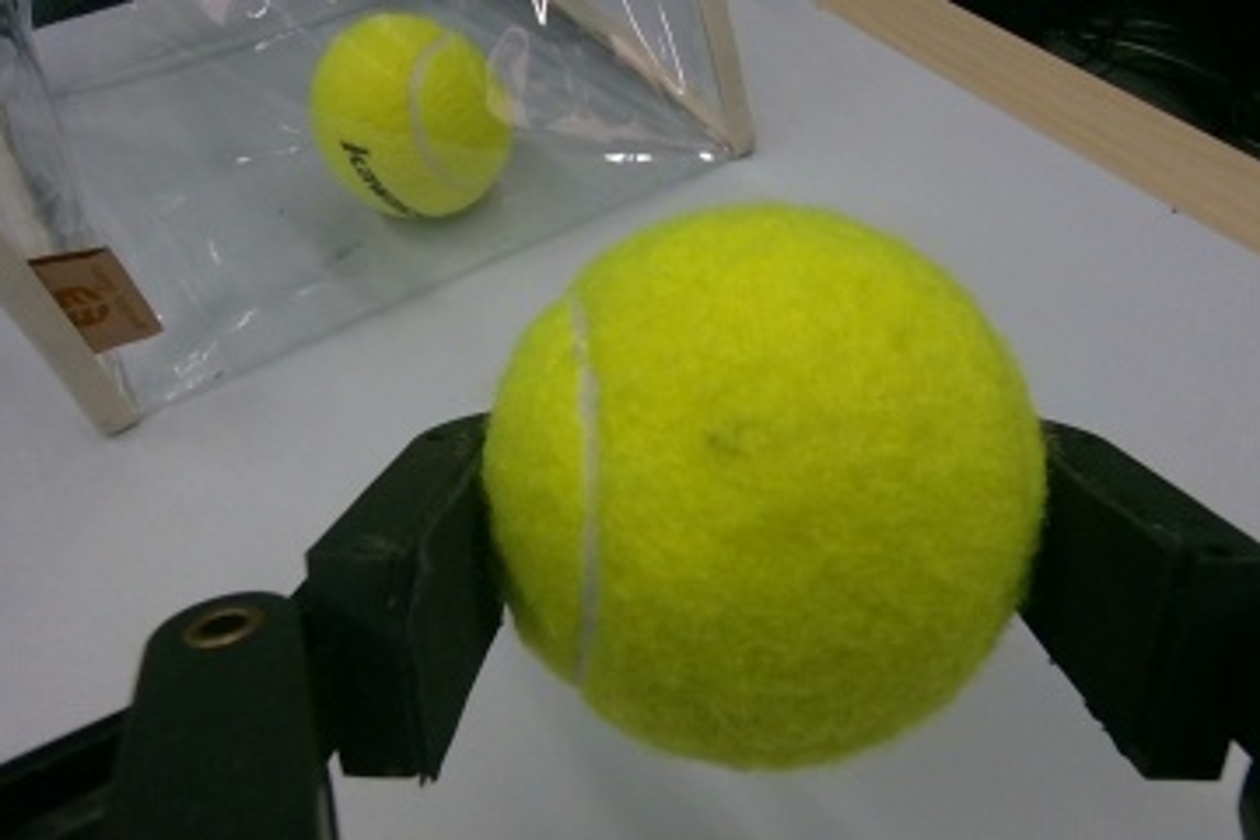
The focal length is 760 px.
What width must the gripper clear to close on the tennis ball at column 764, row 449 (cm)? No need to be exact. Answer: Approximately 6cm.
